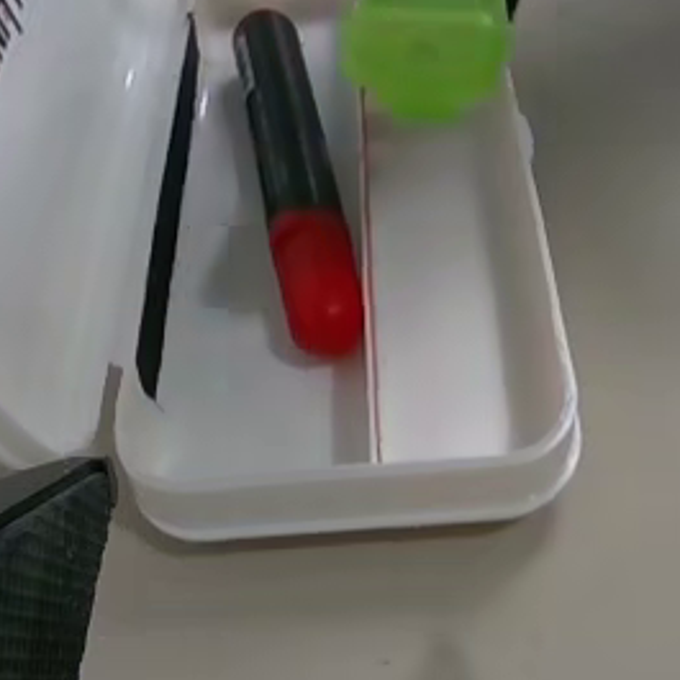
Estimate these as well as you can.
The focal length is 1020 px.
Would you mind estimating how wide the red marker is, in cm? 1.6 cm
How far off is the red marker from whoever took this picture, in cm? 22.6 cm
